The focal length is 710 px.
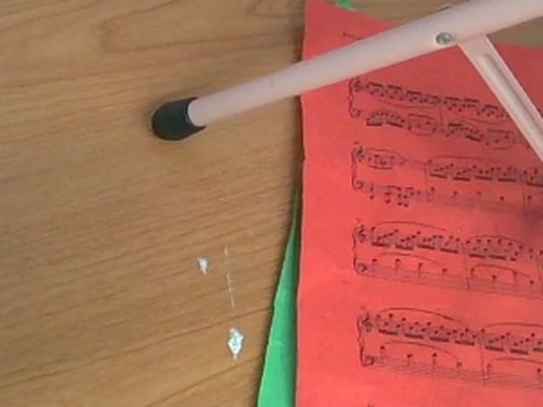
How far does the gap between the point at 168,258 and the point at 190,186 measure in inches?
1.57

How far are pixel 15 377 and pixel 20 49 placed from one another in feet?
0.558

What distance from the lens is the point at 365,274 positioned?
0.342 m

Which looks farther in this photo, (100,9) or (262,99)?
(100,9)

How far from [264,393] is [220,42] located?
0.642ft

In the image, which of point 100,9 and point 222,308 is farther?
point 100,9

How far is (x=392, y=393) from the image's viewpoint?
1.035 feet

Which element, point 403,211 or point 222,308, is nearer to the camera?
point 222,308

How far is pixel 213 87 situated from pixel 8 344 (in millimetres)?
168

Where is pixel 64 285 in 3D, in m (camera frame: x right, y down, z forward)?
(-0.090, 0.035, 0.308)

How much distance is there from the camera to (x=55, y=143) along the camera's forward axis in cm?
33.9

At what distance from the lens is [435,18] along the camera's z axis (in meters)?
0.253

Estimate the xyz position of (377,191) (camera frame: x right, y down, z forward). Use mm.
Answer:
(55, -6, 368)

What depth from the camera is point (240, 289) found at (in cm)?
32.6

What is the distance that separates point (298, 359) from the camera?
0.312 m

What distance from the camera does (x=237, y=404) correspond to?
0.989 feet

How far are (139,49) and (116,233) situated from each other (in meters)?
0.111

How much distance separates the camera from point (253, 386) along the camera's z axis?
30.7 cm

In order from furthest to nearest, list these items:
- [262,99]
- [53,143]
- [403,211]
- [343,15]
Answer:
[343,15] > [403,211] > [53,143] > [262,99]

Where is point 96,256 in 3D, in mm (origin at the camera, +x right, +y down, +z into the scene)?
(-79, 24, 317)

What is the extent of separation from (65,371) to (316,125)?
177 mm

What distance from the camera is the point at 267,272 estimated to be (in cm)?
33.4

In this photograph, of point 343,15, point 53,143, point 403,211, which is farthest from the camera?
point 343,15
